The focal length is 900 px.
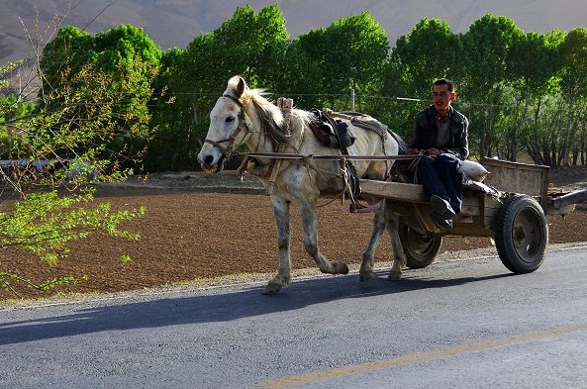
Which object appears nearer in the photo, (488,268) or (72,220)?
(72,220)

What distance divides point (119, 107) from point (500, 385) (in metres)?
6.34

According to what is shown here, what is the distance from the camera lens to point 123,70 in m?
11.0

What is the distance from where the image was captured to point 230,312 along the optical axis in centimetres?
849

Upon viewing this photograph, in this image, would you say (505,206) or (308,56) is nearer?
(505,206)

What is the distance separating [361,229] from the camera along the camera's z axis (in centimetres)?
2081

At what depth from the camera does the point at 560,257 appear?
1352 cm

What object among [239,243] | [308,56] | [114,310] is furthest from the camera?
[308,56]

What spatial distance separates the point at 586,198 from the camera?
13.4 m

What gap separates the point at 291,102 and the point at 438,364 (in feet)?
16.5

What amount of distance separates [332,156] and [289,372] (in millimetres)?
4344

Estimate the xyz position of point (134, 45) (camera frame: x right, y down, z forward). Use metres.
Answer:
(-10.50, -9.84, 58.56)

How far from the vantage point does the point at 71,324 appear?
794 centimetres

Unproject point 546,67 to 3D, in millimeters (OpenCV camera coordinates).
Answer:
(16389, -8203, 58031)

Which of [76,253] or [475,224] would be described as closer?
[475,224]

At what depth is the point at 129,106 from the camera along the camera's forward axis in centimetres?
1034

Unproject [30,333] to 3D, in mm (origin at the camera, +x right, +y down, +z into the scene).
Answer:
(-2194, 1153, 7502)

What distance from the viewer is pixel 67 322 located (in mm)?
8076

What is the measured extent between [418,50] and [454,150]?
45.7 meters

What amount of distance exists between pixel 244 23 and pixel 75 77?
39.9m

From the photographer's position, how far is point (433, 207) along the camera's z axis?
34.2 ft

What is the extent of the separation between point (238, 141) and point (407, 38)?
161ft

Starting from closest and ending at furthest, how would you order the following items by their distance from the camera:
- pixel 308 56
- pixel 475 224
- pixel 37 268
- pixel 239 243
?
pixel 475 224, pixel 37 268, pixel 239 243, pixel 308 56
